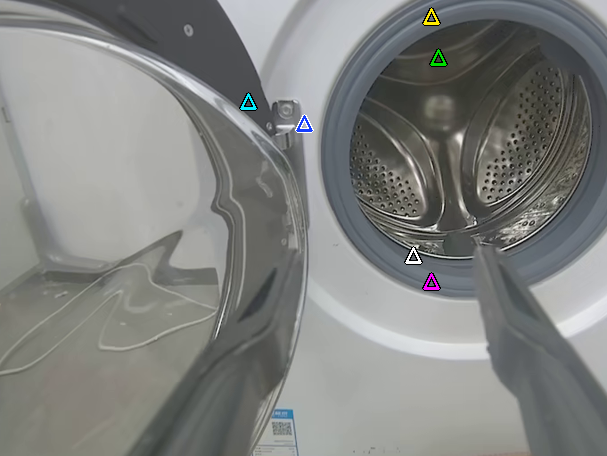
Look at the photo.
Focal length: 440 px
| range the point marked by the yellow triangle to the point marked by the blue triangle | 16.3 cm |
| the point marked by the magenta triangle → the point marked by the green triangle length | 43.1 cm |
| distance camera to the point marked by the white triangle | 53.1 cm |
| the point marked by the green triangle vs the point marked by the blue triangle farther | The point marked by the green triangle |
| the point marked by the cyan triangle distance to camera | 38.4 cm |
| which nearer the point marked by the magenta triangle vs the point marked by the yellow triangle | The point marked by the yellow triangle |
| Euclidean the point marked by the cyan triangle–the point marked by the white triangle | 27.0 cm |
